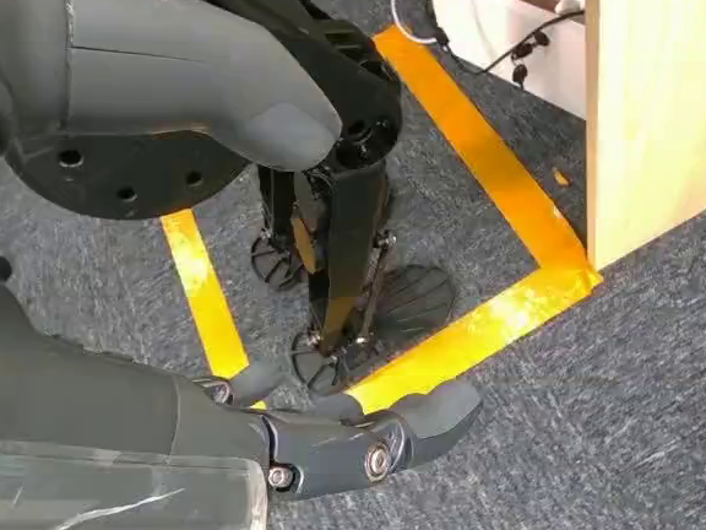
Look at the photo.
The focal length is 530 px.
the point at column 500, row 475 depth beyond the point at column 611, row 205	3 inches
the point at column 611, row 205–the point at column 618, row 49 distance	8 inches
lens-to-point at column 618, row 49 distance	13 inches
